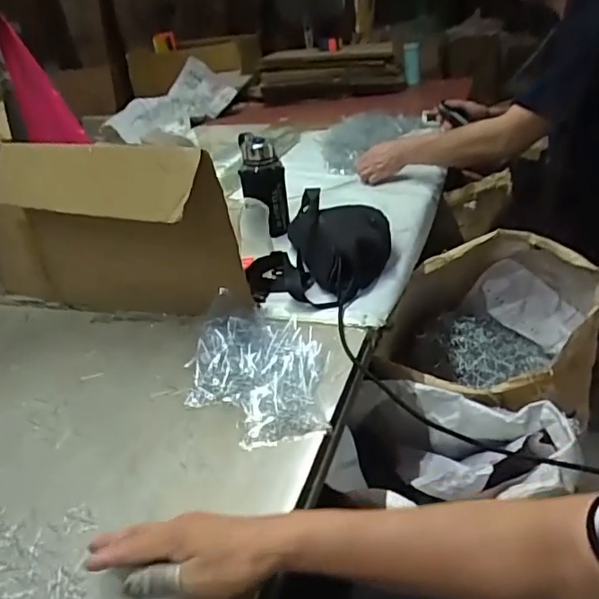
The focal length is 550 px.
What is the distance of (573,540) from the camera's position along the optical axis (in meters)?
0.39

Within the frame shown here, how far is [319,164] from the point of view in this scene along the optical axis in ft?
5.06

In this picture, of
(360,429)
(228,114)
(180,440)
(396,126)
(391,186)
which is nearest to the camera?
(180,440)

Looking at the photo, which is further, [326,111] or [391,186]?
[326,111]

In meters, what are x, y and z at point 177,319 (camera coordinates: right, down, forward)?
(-0.186, 0.031, 0.836)

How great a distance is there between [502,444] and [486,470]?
0.294 feet

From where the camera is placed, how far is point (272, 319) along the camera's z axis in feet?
2.58

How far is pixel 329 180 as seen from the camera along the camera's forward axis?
1.50 m

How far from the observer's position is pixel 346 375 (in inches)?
25.98

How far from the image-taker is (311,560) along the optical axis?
1.323ft

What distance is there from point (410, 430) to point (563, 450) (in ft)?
0.86

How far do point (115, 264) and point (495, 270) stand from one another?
696 mm

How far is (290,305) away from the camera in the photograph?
81.5cm

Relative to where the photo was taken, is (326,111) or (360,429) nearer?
(360,429)

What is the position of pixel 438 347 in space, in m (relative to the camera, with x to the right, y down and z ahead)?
(0.259, 0.090, 1.032)

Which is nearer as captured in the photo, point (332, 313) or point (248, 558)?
point (248, 558)

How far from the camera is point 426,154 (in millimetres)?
1337

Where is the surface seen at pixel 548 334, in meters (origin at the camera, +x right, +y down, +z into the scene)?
(0.475, 0.066, 1.052)

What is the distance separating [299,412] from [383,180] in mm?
903

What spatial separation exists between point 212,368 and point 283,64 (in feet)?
7.38

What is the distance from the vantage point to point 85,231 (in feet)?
2.54

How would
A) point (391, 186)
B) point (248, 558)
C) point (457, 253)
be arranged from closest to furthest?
point (248, 558) < point (457, 253) < point (391, 186)

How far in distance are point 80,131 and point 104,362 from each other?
1.486ft
